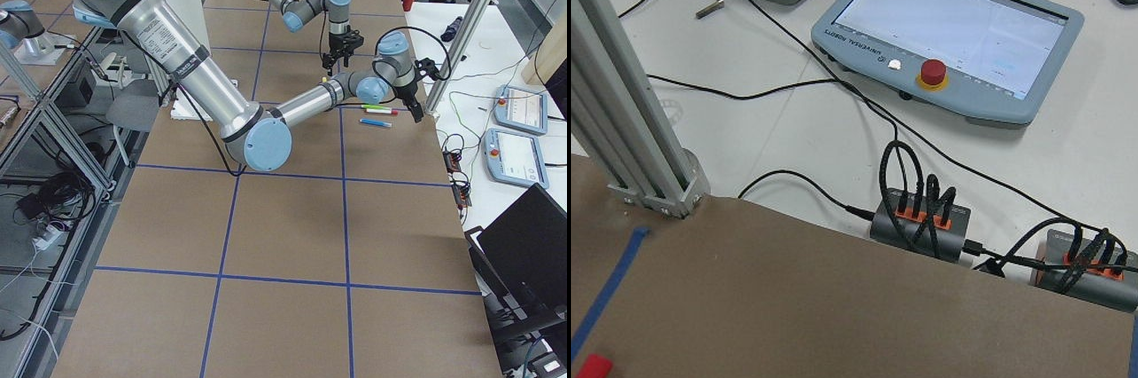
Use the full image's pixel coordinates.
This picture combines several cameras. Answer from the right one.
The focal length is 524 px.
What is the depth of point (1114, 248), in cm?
49.7
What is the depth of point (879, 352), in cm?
39.2
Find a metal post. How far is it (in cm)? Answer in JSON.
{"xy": [603, 103], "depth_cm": 32.6}
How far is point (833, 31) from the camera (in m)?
0.658
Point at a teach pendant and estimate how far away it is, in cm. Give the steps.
Pixel: (951, 37)
Opposite edges: (836, 0), (1055, 76)
Apparent span = sqrt((1055 - 836)**2 + (76 - 0)**2) = 232 px
Physical span ~ 29.8 cm
Depth = focal length * physical span / apparent span = 524 * 29.8 / 232 = 67.3 cm
